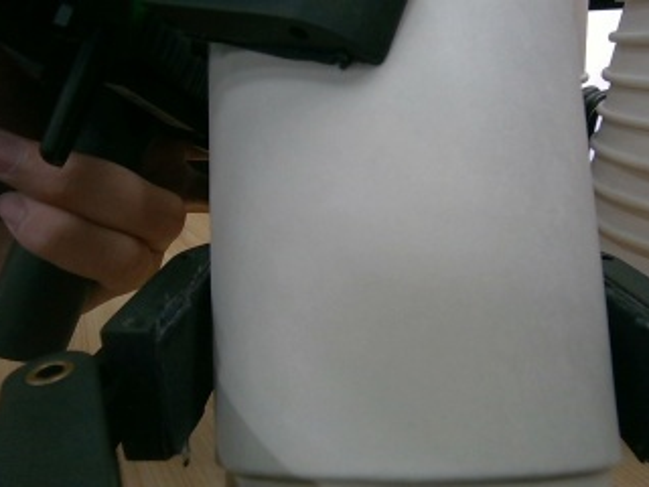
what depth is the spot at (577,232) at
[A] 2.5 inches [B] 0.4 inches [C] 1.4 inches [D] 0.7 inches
[A] 2.5 inches
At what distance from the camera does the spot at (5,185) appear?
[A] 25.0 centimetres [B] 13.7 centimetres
[B] 13.7 centimetres
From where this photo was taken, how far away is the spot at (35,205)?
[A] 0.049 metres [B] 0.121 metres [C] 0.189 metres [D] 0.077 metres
[B] 0.121 metres
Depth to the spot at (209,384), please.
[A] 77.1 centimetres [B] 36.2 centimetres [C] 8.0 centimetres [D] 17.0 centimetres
[C] 8.0 centimetres
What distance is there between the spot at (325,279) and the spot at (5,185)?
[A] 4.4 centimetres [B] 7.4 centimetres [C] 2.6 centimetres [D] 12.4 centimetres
[D] 12.4 centimetres
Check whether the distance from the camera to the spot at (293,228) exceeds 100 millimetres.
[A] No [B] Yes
[A] No
